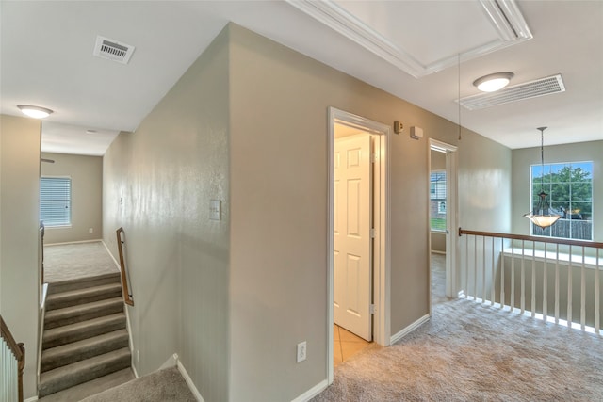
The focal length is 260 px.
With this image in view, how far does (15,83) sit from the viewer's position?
2.27m

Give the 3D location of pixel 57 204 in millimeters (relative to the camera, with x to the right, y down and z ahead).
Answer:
(-6608, 102, 7133)

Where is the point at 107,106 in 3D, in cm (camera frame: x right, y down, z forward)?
(-215, -104, 293)

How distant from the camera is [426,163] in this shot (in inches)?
117

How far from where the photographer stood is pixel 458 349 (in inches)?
97.0

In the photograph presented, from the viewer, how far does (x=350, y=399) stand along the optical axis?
1.87 metres

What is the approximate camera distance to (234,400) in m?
1.52

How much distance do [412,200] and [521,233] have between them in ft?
15.6

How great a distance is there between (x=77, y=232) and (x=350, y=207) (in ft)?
27.1

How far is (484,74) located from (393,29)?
3.68 feet

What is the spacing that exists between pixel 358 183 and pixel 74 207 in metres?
8.30

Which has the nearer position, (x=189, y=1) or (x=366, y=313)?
(x=189, y=1)

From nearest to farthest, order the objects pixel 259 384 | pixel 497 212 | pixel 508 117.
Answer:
pixel 259 384, pixel 508 117, pixel 497 212

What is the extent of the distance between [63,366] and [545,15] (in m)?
6.48

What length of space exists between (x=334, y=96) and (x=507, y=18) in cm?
108

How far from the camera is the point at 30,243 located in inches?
129

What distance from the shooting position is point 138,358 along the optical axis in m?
3.85

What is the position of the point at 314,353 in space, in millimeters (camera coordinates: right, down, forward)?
(92, 1109, 1917)

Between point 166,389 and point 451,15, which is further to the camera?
point 166,389

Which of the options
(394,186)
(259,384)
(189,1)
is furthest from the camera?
(394,186)

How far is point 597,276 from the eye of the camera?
276 cm

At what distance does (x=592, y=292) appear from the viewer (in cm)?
479

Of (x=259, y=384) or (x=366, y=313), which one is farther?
(x=366, y=313)
